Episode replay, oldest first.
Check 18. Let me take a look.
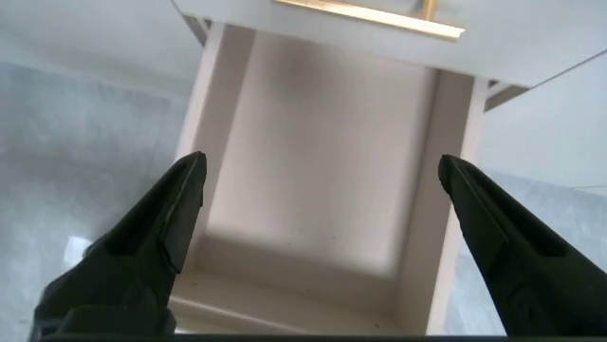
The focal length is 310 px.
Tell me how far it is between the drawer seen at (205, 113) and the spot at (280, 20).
Approx. 14.4 centimeters
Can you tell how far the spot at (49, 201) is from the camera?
Approx. 94.5 centimeters
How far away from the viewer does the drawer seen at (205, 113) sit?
Approx. 38.9 centimeters
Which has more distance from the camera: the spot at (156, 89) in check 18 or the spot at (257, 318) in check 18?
The spot at (156, 89) in check 18
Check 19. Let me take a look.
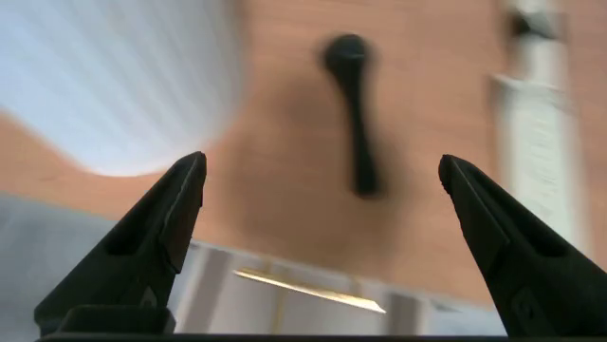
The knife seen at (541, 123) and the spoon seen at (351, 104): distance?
Approx. 16.4 centimeters
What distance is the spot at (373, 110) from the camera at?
Approx. 28.3 centimeters
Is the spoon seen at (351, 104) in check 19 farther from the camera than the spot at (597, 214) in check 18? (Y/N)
N
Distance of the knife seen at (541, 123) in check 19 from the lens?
Approx. 26.5 centimeters
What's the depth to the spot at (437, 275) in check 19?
Approx. 22.4 centimeters
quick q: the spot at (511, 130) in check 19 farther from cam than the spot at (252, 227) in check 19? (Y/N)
Y
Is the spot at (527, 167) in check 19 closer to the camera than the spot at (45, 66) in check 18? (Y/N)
Y
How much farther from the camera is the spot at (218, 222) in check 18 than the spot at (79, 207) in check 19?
26.8 centimeters
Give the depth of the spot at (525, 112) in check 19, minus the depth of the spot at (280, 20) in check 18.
-8.7 centimeters
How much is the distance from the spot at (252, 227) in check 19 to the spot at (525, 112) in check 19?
Approx. 26.0 centimeters
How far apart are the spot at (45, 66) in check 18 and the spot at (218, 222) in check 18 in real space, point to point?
Approx. 72.2 centimeters
